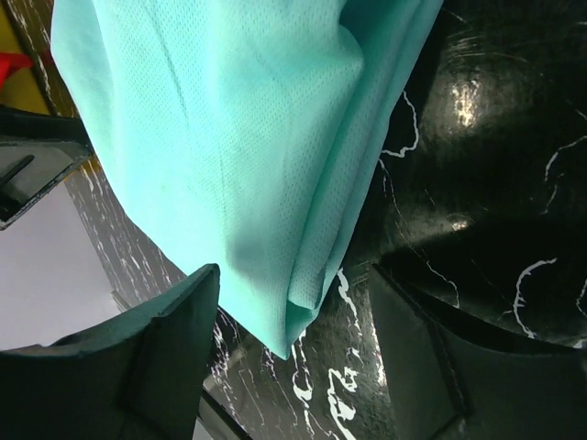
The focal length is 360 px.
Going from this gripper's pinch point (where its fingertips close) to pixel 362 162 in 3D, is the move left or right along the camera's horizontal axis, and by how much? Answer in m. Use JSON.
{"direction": "right", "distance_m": 0.023}

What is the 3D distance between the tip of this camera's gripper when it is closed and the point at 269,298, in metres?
0.018

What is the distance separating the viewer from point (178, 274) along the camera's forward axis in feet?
1.218

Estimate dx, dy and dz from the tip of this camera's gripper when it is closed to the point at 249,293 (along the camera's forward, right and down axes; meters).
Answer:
(0.018, -0.021, 0.013)

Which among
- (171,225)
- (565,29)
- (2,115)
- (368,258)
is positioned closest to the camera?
(565,29)

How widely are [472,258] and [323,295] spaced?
0.215 feet

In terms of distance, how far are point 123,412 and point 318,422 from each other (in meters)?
0.227

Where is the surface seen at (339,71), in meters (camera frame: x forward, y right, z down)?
(0.096, 0.011, -0.041)

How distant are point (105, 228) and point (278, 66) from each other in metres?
0.558

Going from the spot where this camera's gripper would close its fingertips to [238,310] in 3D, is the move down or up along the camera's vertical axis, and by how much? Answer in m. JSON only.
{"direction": "down", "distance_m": 0.026}

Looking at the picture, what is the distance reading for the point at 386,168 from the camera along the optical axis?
0.415 feet

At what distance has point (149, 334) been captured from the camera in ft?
0.261

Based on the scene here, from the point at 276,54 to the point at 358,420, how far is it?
207 millimetres

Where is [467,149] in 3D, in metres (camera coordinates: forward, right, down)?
(0.103, 0.049, -0.021)

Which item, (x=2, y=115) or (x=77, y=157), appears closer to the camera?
(x=77, y=157)

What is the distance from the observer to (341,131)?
0.355 feet

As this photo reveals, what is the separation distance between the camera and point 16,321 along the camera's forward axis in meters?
0.746

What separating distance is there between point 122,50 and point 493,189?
15.7 cm

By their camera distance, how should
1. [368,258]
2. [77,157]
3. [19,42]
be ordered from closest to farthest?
[368,258] < [77,157] < [19,42]

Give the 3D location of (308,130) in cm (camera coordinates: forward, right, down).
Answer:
(10.7, 0.3, -2.8)

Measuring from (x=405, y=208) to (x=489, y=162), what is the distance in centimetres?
3.4

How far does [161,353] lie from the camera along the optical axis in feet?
0.283

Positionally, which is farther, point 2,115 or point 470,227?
point 2,115

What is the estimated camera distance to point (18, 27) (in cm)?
44.5

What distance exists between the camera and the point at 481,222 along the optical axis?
0.109 m

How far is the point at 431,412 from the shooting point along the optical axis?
3.21 inches

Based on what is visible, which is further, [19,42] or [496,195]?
[19,42]
